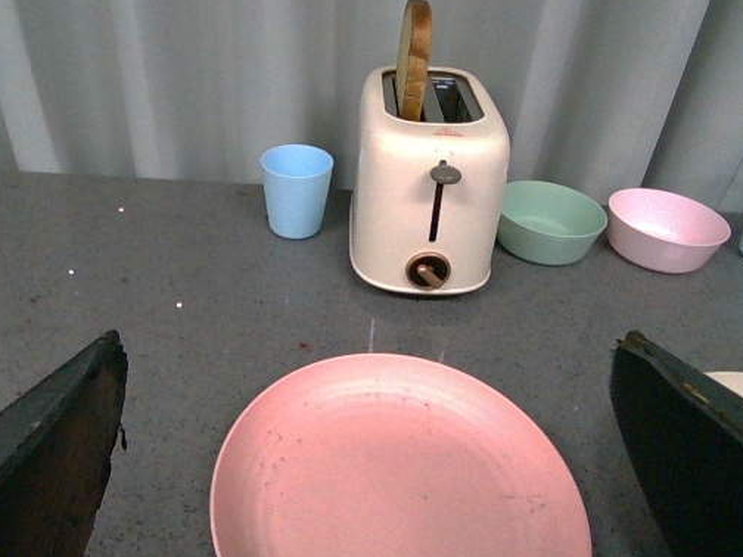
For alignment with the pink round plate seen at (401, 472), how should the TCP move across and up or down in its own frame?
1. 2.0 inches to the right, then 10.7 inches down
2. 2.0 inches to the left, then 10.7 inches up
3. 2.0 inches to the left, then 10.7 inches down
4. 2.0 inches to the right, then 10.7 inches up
1
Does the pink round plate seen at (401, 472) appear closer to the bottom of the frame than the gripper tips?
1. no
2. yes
2
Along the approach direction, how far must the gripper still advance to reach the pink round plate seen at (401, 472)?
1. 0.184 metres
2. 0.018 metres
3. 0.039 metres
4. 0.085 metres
1
